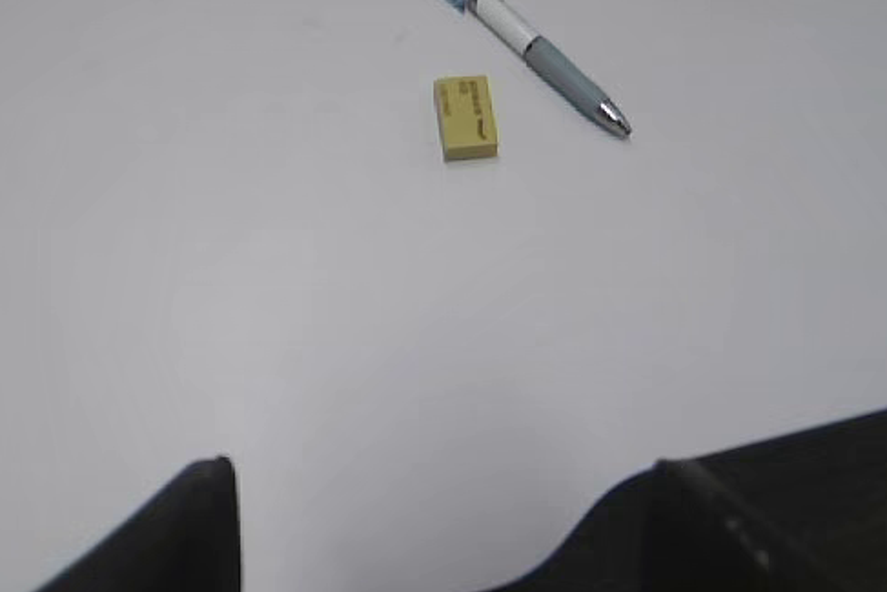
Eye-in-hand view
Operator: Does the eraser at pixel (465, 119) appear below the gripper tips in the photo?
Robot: no
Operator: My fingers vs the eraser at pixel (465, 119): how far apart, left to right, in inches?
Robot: right 0.6
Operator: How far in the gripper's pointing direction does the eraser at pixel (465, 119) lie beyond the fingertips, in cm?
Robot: 25.2
